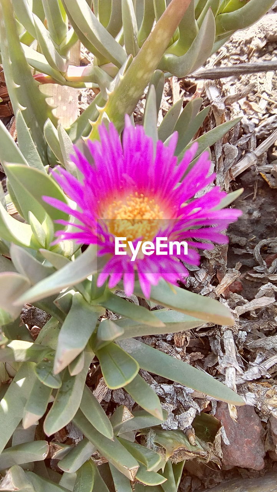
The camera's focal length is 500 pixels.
1. Please determine how far apart the flower center at (134, 217) and the green succulent leaf at (178, 371) are.
8.2 centimeters.
2. Please tell me how long the green succulent leaf at (178, 371) is.
6.7 centimeters.
3. Any idea how wide the ice plant flower at (141, 205) is?
7.2 centimeters.
4. For my lab report, what is the width of the flower center at (134, 217)?
2.4 centimeters.
